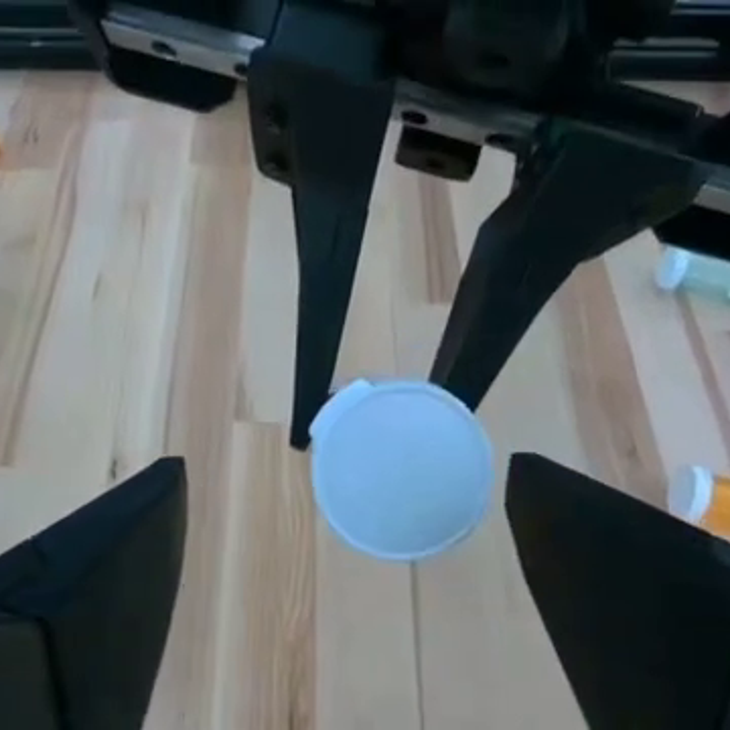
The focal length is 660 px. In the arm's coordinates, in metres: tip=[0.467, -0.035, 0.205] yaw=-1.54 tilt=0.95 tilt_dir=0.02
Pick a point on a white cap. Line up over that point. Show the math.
White cap: pixel (402, 467)
Where the gripper would land: (347, 485)
Error right in the image ≈ 0.007 m
Error up in the image ≈ -0.005 m, after correcting for the viewing angle (in raw pixels, the point is above the landing spot)
Image right, in the arm's axes = (cos(yaw), sin(yaw)) = (cos(-1.54), sin(-1.54)) = (0.031, -1.000)
Image up, in the arm's axes = (-sin(yaw), cos(yaw)) = (1.000, 0.031)
Move = error right · image right + error up · image up = 0.007 · (0.031, -1.000) + (-0.005) · (1.000, 0.031) = (-0.005, -0.007) m
Goal = tip + move = (0.467, -0.035) + (-0.005, -0.007) = (0.462, -0.042) m
Distance to move = √((-0.005)² + (-0.007)²) = 0.009 m
Lined up before moving (within 0.02 m)? 0.009 < 0.02, so yes
